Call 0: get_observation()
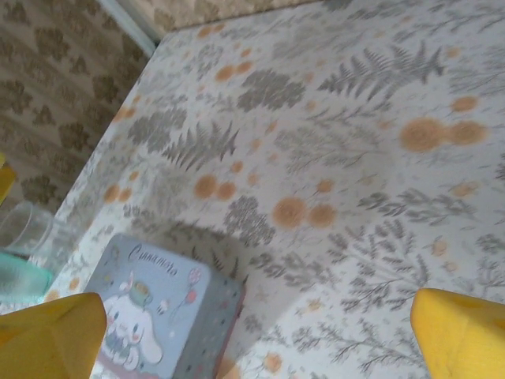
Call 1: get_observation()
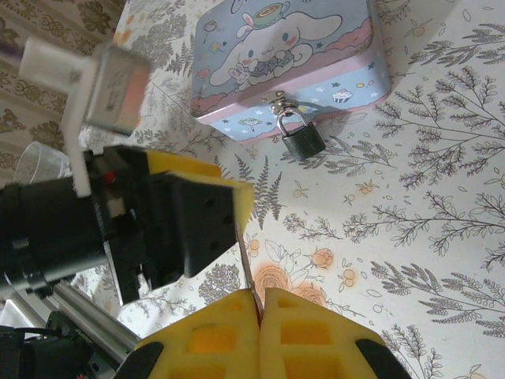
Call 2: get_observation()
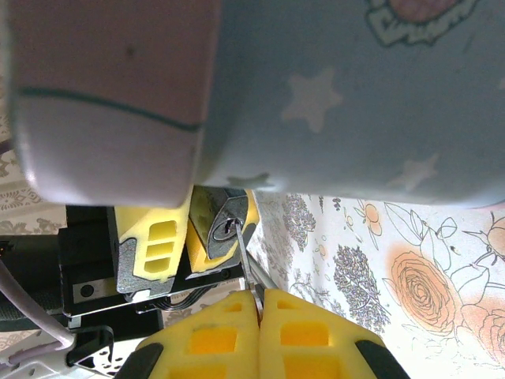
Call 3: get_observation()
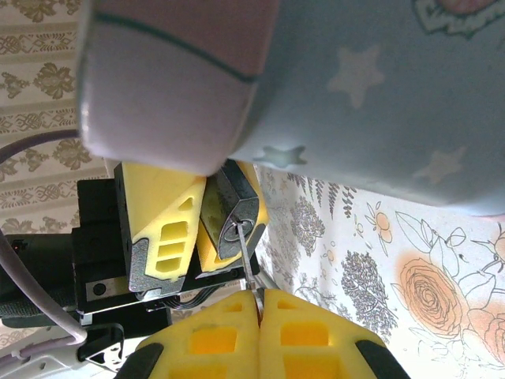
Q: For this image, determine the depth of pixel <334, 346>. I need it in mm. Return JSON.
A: {"estimate_mm": 62}
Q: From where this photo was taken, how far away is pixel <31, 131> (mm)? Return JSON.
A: {"estimate_mm": 595}
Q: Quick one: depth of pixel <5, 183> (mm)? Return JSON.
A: {"estimate_mm": 593}
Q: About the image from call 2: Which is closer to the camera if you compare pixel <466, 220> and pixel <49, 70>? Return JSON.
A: {"estimate": "pixel <49, 70>"}
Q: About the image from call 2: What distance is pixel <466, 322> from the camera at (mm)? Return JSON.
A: {"estimate_mm": 121}
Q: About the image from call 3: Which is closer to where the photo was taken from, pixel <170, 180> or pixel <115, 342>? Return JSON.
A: {"estimate": "pixel <170, 180>"}
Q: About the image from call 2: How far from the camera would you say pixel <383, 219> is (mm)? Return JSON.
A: {"estimate_mm": 156}
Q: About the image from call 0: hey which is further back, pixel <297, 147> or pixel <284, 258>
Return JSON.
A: {"estimate": "pixel <297, 147>"}
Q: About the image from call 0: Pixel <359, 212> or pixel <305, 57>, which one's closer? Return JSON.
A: {"estimate": "pixel <359, 212>"}
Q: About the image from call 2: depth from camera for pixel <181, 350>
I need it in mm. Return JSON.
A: {"estimate_mm": 61}
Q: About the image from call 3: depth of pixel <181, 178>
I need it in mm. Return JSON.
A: {"estimate_mm": 108}
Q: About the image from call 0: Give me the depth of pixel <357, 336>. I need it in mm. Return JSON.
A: {"estimate_mm": 283}
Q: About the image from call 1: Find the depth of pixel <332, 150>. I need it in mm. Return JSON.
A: {"estimate_mm": 288}
